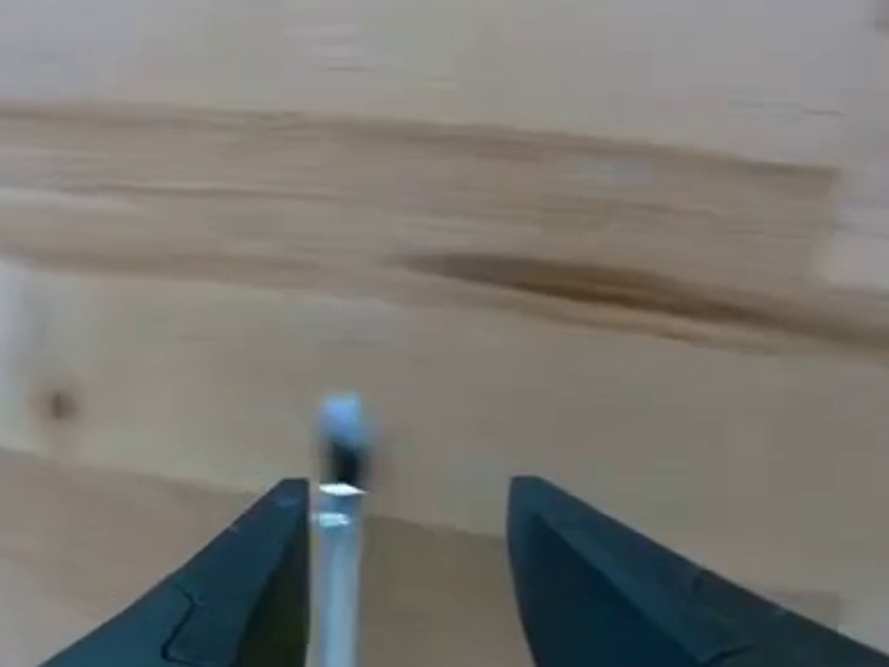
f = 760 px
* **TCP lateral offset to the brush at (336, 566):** 0.5 in left
